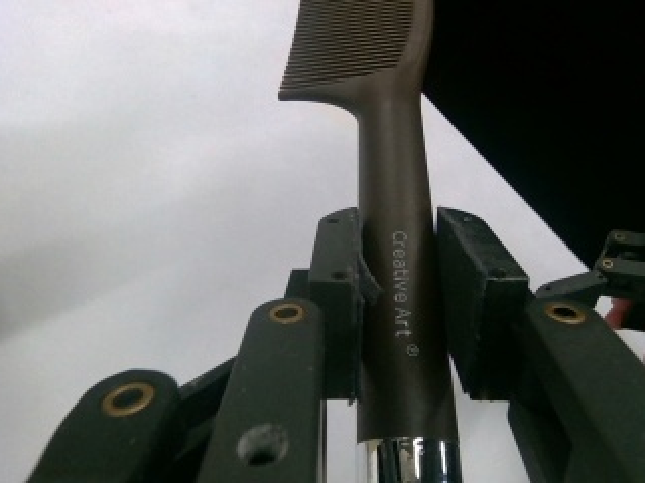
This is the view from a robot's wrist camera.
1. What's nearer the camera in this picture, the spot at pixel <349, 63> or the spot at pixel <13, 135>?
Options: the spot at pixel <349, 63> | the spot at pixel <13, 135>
the spot at pixel <349, 63>
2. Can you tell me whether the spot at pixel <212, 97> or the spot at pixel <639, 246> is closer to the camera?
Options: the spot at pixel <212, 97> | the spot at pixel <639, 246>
the spot at pixel <639, 246>
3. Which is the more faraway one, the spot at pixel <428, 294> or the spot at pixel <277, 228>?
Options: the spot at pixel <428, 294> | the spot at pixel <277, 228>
the spot at pixel <277, 228>
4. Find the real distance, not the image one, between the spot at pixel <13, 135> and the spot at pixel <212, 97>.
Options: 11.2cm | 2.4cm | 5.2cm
11.2cm
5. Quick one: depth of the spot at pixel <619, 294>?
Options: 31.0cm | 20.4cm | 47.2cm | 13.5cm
20.4cm
